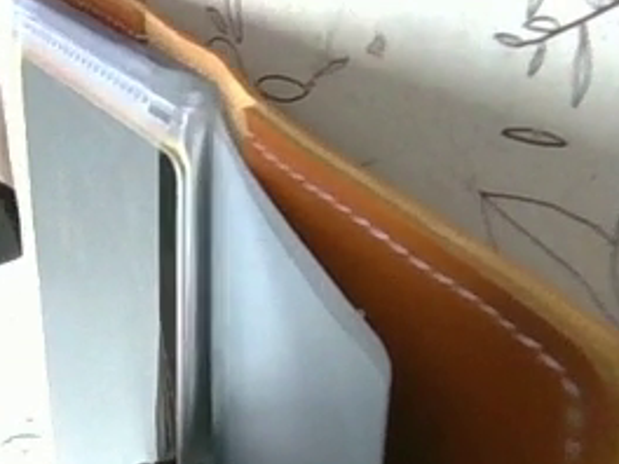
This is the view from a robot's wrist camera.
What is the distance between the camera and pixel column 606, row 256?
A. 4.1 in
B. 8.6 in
A

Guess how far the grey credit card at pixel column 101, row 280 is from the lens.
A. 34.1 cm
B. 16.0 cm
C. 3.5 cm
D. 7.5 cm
B

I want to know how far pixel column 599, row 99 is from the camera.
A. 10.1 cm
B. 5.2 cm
A

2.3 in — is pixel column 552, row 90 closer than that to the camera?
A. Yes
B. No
B

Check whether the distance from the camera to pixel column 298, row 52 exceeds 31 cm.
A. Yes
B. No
B

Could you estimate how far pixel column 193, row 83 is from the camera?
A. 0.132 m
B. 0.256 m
A

